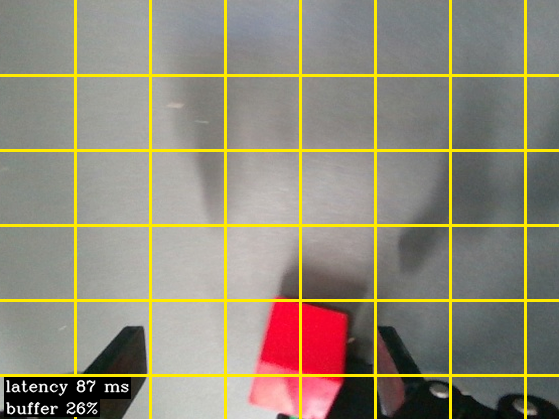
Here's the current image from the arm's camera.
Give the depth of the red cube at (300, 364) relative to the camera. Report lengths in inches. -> 6.1
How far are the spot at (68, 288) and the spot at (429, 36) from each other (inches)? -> 8.8
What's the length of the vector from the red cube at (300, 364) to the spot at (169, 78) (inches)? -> 4.9
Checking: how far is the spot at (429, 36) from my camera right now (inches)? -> 4.9
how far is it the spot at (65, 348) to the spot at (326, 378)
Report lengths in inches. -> 7.5
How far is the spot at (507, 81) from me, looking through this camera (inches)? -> 4.9
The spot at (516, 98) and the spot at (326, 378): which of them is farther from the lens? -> spot at (326, 378)
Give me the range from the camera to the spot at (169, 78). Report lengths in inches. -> 5.9
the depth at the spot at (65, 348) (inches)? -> 10.0
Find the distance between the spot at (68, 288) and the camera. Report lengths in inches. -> 8.8
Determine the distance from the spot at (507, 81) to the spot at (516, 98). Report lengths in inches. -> 0.3
